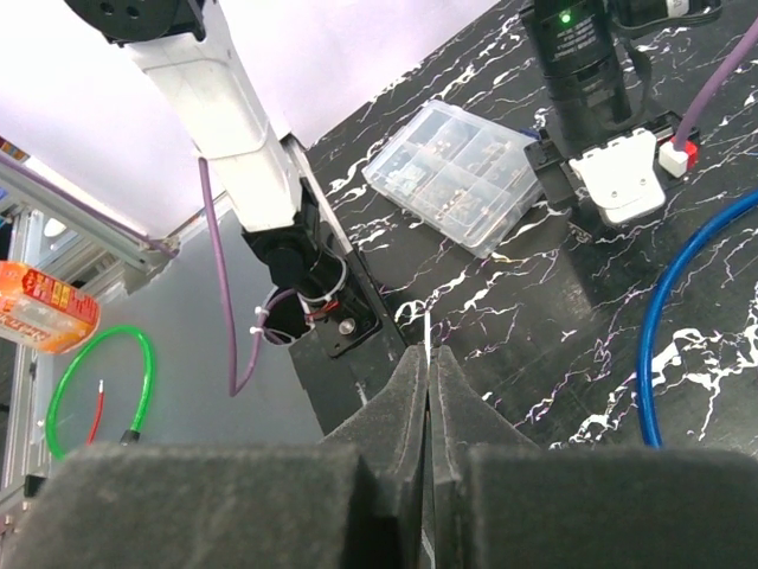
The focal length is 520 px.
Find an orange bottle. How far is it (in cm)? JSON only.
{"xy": [21, 306], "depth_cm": 69.1}
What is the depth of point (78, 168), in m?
0.705
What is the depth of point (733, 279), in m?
0.427
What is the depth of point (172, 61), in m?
0.340
